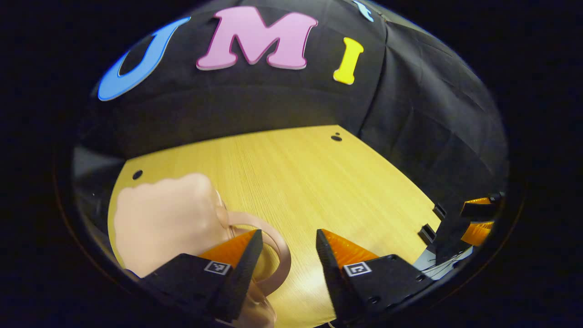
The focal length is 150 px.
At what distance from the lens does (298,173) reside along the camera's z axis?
0.429 meters

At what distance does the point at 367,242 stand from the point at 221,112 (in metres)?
0.593

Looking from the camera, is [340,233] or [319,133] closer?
[340,233]

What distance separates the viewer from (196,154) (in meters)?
0.432

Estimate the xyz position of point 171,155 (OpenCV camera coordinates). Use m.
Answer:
(-0.464, -0.051, 0.407)

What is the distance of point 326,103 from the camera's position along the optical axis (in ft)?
1.934

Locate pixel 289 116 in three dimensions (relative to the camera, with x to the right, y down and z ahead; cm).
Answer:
(-2.0, -23.6, 57.4)

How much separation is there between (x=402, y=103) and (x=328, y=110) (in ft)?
1.685

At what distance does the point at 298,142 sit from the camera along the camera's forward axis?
0.570m

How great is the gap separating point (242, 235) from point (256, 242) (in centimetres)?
1.6

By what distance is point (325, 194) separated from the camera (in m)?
0.374

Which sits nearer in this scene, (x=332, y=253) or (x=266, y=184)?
(x=332, y=253)

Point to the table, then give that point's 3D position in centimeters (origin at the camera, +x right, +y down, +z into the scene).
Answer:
(319, 182), at (6.8, 4.9, 41.0)

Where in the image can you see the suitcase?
(166, 218)

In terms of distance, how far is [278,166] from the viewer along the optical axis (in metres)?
0.444

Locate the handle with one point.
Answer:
[278,248]

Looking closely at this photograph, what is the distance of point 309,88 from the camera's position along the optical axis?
486 millimetres

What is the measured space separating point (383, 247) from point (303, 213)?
22.1 centimetres

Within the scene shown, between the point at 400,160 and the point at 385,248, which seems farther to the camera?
the point at 400,160

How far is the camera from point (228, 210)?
29.7 cm
